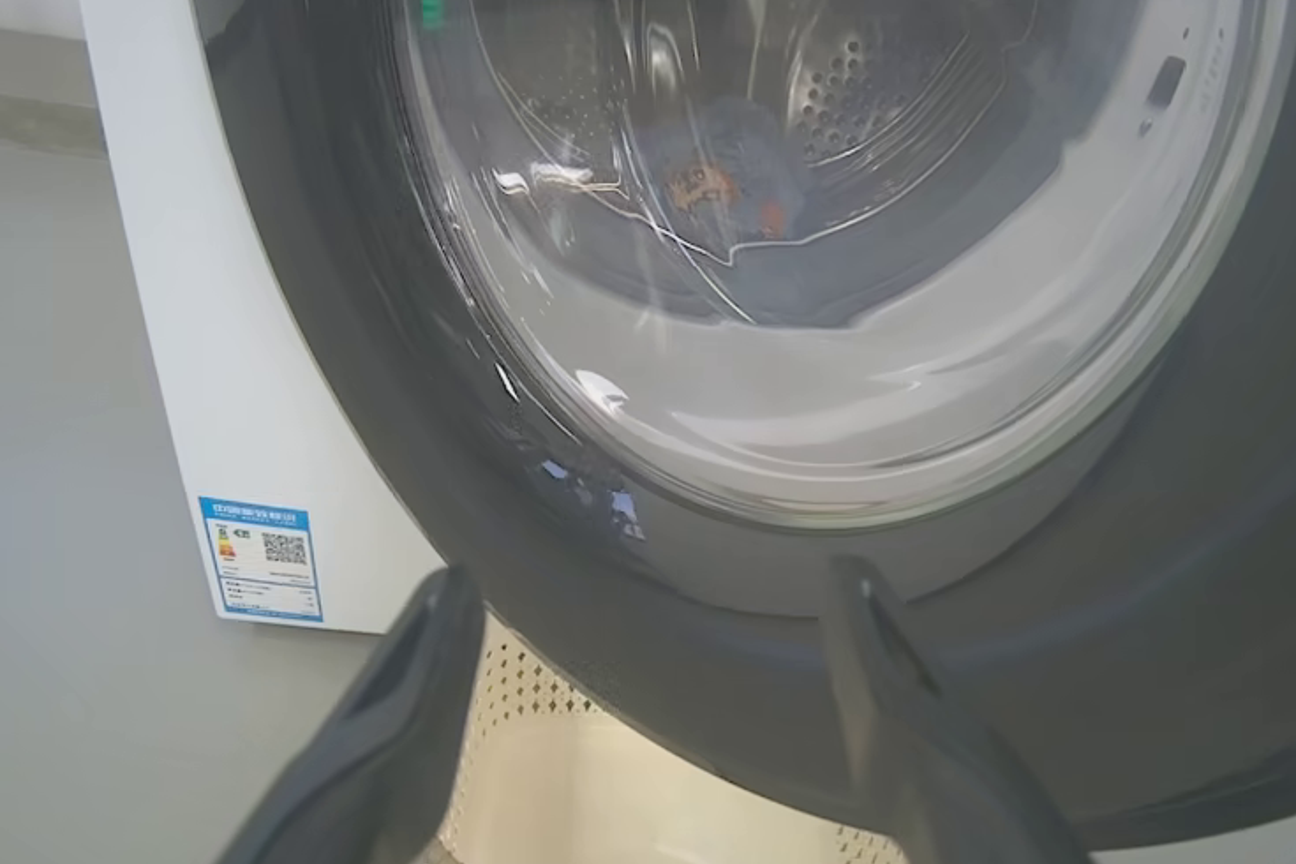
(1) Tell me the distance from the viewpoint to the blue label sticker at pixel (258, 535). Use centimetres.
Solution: About 52.3 centimetres.
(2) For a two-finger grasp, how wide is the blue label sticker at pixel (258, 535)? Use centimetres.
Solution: About 6.6 centimetres.
